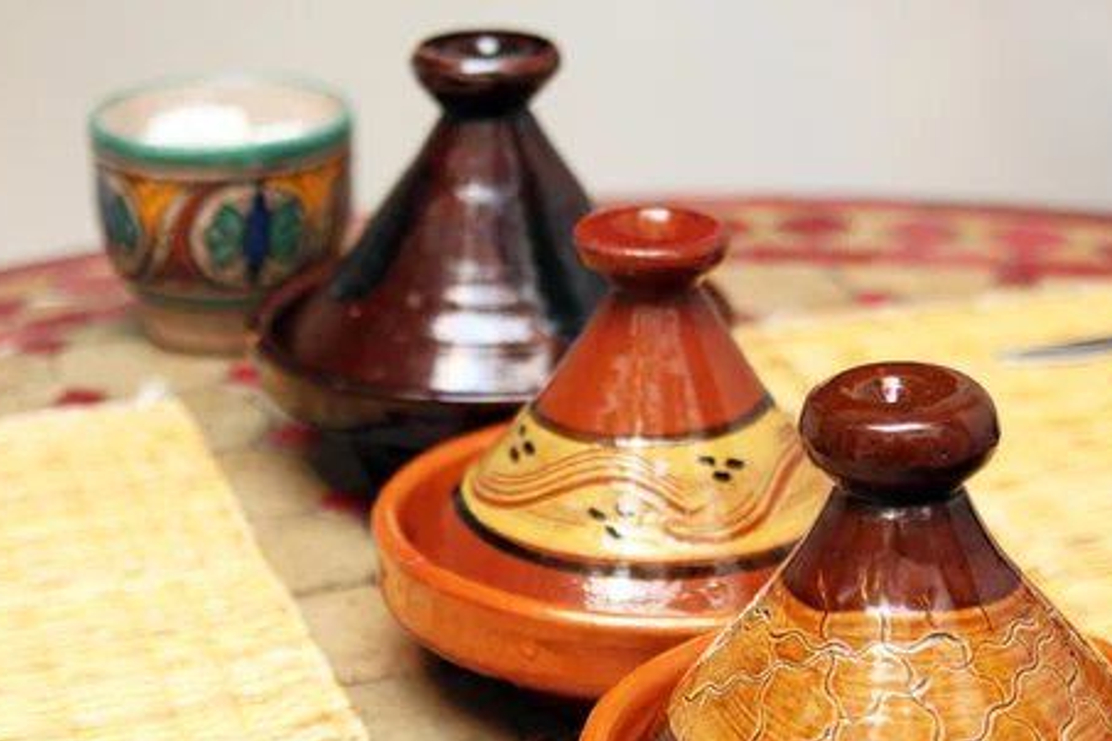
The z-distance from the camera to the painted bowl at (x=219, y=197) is forty-six inches.
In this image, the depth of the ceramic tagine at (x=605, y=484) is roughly thirty-five inches.
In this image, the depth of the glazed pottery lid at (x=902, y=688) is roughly twenty-nine inches.
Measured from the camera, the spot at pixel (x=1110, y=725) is thirty inches away.
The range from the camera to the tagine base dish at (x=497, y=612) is thirty-three inches.
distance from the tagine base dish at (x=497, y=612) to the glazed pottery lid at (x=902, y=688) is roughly six inches
